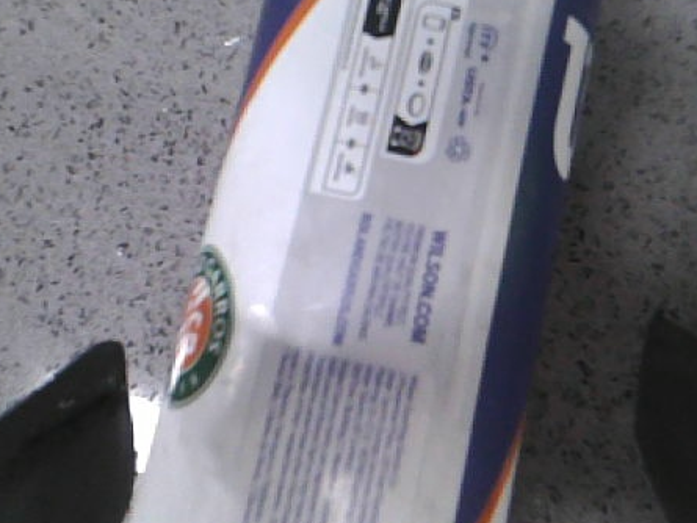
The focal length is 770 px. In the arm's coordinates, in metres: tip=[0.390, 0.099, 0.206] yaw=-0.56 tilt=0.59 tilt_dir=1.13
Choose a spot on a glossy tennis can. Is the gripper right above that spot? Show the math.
Glossy tennis can: at (339, 431)
Spot straight below the gripper: (399, 384)
Offset right in the picture ≈ -0.010 m
Offset up in the picture ≈ -0.008 m
Picture right, in the arm's axes = (cos(yaw), sin(yaw)) = (cos(-0.56), sin(-0.56)) = (0.847, -0.531)
Picture up, in the arm's axes = (-sin(yaw), cos(yaw)) = (0.531, 0.847)
Move = offset right × picture right + offset up × picture up = -0.010 × (0.847, -0.531) + (-0.008) × (0.531, 0.847) = (-0.013, -0.001) m
New position = tip + move = (0.390, 0.099) + (-0.013, -0.001) = (0.377, 0.098) m
Length of the move = √((-0.013)² + (-0.001)²) = 0.013 m
Lined up (within 0.02 m)? 0.013 < 0.02, so yes
